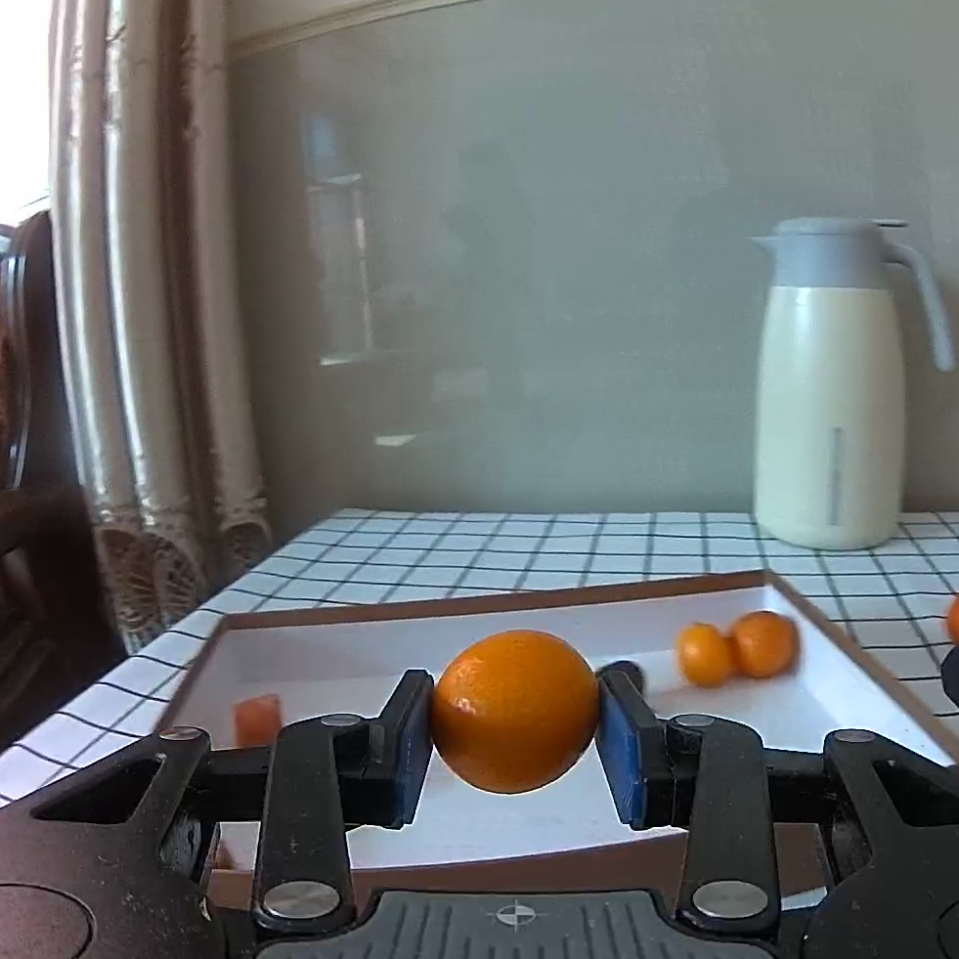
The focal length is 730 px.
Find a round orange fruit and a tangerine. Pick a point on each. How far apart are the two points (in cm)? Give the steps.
Round orange fruit: pixel (514, 709), depth: about 13.0 cm
Tangerine: pixel (704, 656), depth: about 38.5 cm
Difference across the image: about 11.0 cm
Depth difference = 38.5 - 13.0 = 25.5 cm
Distance = sqrt(difference across the image^2 + depth difference^2) = sqrt(11.0^2 + 25.5^2) = 27.8 cm
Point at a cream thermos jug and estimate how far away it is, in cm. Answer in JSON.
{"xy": [829, 386], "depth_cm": 54.4}
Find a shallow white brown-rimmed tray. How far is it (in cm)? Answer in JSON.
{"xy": [324, 660], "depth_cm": 41.9}
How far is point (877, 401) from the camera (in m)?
0.54
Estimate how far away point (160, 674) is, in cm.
43.5
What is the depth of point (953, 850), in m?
0.06
